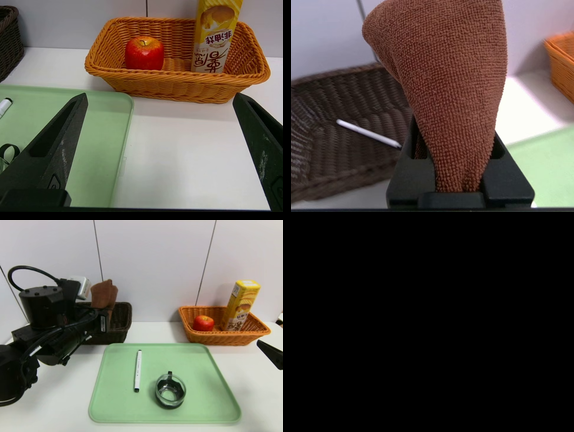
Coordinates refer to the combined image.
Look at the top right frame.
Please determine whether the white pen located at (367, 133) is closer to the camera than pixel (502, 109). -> Yep
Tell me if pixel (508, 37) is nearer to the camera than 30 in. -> Yep
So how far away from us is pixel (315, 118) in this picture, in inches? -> 13.4 in
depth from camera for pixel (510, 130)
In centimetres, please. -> 34.5 cm
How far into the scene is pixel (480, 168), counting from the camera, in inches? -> 3.0 in
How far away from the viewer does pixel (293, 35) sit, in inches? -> 10.2 in
